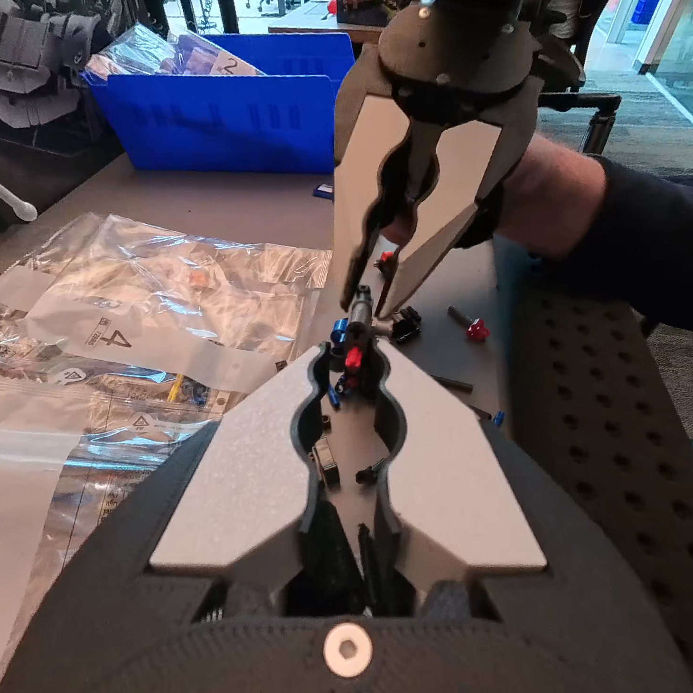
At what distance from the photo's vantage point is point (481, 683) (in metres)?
0.042

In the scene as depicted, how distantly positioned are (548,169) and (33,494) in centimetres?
32.1

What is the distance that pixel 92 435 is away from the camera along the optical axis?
185mm

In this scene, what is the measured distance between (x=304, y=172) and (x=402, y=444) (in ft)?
1.634

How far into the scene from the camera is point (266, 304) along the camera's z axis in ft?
1.056

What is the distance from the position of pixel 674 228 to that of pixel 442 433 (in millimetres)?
290

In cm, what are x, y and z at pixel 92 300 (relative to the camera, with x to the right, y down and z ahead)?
(-18.2, -3.0, 28.3)

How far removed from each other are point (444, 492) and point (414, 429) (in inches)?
0.76

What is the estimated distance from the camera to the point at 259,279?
0.334m

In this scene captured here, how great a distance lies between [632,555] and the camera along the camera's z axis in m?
0.168

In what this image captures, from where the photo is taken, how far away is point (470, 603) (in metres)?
0.058

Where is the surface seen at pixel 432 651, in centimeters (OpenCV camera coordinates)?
(1.1, 3.9, 4.5)

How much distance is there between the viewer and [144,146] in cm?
51.1

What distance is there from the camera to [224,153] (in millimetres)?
508

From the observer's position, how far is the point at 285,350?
0.291 meters

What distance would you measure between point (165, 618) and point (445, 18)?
257 mm

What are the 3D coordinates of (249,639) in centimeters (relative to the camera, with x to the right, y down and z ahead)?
(-1.3, 3.9, 4.6)
